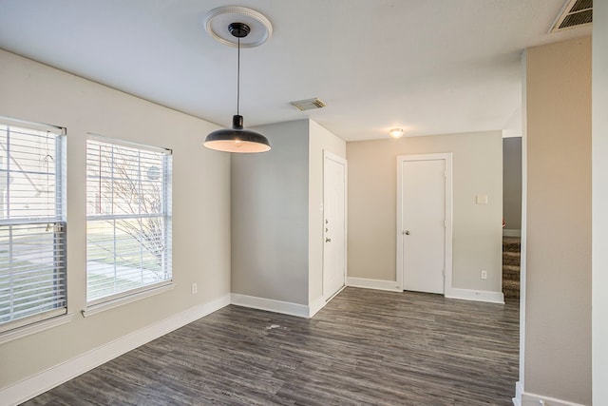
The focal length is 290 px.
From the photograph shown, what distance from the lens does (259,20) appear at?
5.59 ft

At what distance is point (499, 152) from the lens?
14.3 ft

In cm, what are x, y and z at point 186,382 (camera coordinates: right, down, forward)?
(-96, 147, 240)

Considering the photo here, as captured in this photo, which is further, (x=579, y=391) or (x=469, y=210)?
(x=469, y=210)

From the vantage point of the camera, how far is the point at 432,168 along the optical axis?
15.5ft

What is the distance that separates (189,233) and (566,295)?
3596mm

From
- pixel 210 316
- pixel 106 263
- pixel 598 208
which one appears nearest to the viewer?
pixel 598 208

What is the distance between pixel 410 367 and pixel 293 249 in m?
1.88

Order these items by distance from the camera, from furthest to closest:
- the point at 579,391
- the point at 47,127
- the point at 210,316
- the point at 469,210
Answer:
1. the point at 469,210
2. the point at 210,316
3. the point at 47,127
4. the point at 579,391

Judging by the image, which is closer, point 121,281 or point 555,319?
point 555,319

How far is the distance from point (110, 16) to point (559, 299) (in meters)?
3.30

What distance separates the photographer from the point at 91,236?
8.74 ft

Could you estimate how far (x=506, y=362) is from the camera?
106 inches

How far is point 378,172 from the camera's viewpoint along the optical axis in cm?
505

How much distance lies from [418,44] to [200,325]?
11.8 feet

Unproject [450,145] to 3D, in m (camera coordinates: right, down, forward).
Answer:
(2.32, -0.90, 4.62)

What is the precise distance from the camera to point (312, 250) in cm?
385

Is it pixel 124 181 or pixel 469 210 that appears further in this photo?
pixel 469 210

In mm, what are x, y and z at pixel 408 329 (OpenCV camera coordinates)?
(1210, 1469, 3406)

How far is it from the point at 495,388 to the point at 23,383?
360 centimetres

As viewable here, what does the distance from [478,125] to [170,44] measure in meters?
3.99

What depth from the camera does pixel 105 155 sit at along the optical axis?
279 centimetres

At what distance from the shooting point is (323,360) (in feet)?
8.97
